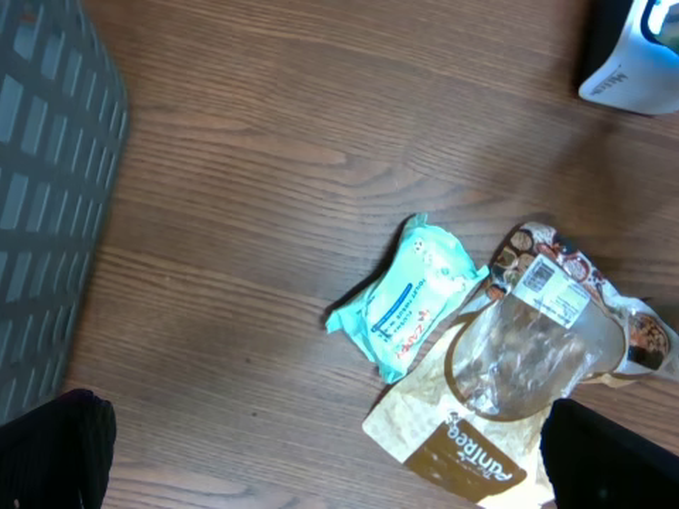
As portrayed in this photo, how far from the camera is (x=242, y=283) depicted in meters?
0.376

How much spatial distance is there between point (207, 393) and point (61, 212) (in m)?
0.181

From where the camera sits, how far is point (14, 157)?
20.6 cm

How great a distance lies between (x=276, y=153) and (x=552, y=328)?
26.0 cm

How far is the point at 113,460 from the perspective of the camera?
36.3cm

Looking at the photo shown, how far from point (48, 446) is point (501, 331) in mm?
347

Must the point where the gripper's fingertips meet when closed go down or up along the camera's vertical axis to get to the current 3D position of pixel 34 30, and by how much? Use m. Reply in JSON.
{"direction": "up", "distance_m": 0.134}

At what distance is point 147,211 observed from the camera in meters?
0.371

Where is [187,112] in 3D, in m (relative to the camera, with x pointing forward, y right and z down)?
(0.376, -0.126, -0.118)

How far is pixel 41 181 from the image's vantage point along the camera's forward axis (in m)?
0.237

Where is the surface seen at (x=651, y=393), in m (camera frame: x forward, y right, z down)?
(0.408, 0.274, 0.123)

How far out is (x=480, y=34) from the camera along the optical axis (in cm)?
40.4

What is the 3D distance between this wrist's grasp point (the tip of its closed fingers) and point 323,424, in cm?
30.4

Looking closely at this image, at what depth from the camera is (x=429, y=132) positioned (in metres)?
0.396

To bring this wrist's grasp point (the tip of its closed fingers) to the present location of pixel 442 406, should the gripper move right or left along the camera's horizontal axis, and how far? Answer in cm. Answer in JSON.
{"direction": "right", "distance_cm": 8.4}

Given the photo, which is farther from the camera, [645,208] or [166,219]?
[645,208]

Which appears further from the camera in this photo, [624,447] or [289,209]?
[289,209]

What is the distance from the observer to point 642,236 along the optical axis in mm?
412

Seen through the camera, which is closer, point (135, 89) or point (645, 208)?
point (135, 89)

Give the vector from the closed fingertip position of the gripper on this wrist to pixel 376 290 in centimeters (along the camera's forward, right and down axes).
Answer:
(26.1, 3.3, -0.6)

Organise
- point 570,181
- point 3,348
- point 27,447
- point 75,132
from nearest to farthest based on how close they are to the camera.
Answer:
point 27,447, point 3,348, point 75,132, point 570,181

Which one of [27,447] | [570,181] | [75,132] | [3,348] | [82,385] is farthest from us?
[570,181]

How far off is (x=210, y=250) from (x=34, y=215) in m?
0.148

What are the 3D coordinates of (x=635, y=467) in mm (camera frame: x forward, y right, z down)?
(70, 45, 32)

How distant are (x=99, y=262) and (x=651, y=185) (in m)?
0.480

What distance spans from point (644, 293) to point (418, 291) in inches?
8.46

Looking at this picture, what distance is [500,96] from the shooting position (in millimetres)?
404
